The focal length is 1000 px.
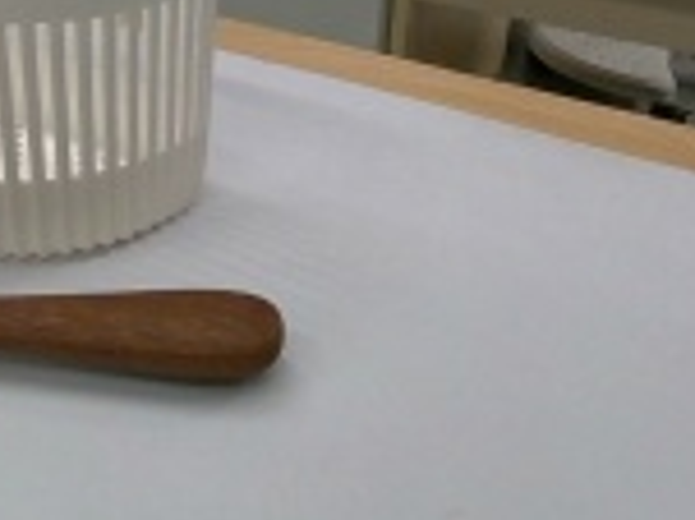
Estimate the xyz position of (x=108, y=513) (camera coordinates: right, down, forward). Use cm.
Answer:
(-5.6, 5.8, 23.3)

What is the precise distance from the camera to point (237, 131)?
41.4 cm

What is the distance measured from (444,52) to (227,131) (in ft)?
4.67

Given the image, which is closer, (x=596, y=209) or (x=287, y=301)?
(x=287, y=301)

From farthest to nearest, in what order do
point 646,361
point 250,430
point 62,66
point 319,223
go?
point 319,223 > point 646,361 > point 62,66 > point 250,430

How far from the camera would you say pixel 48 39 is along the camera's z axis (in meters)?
0.28

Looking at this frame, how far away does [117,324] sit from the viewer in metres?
0.27

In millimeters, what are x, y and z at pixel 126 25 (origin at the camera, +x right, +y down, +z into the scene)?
(-66, -70, 287)

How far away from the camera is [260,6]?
166.0 centimetres

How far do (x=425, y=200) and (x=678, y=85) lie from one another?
1812 mm

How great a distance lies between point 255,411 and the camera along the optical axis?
0.877ft

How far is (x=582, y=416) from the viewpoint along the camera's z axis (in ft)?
0.92

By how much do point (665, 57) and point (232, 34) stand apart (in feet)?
5.33

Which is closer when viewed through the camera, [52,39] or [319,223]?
[52,39]

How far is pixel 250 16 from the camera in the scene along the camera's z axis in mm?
1677

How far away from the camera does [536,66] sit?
84.41 inches

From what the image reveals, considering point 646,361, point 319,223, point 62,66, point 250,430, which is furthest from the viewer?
point 319,223

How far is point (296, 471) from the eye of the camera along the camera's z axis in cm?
25.0

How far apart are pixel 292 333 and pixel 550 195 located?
13.6 cm

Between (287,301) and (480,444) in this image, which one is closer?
(480,444)

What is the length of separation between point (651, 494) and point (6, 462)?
15.6 centimetres

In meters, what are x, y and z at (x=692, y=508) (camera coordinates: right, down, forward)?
(0.080, 0.058, 0.253)

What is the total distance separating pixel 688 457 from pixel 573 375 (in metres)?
0.04
